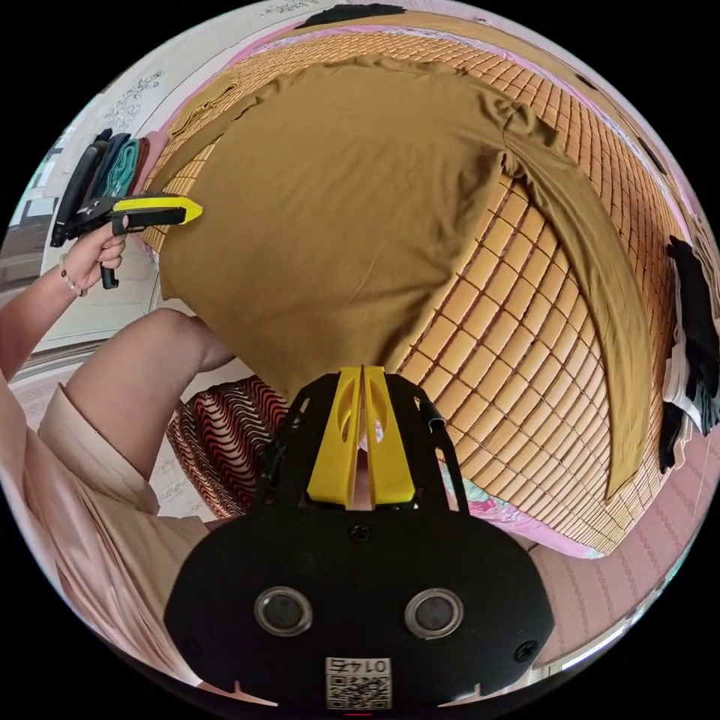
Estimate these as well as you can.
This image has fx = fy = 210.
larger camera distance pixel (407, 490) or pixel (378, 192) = pixel (378, 192)
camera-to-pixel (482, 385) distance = 6.5 inches
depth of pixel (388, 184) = 5.9 inches
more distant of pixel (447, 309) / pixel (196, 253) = pixel (196, 253)
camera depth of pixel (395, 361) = 7.0 inches
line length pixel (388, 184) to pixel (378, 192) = 0.5 inches
